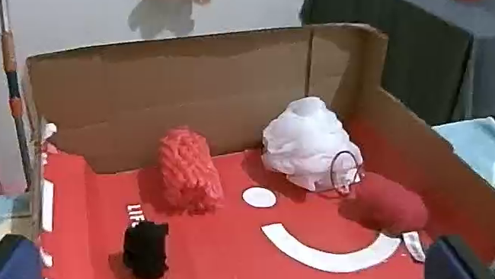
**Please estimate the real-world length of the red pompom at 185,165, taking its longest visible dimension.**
3.1 inches

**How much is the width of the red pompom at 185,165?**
1.9 inches

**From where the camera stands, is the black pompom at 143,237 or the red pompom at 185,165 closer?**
the black pompom

